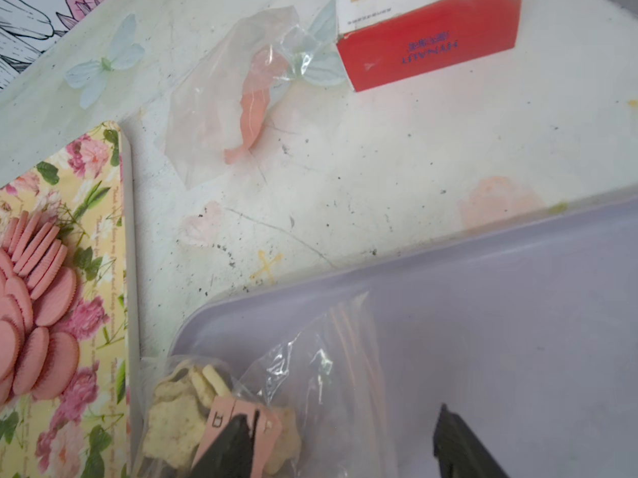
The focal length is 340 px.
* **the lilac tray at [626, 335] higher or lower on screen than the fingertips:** higher
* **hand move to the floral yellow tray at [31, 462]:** left by 8.4 in / down by 5.6 in / forward by 3.0 in
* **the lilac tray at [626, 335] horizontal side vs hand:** right
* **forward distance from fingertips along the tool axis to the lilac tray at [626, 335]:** 2.0 in
